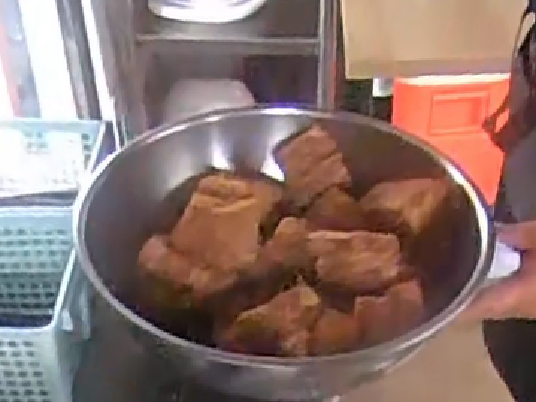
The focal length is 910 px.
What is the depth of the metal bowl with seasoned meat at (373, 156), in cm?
73.4
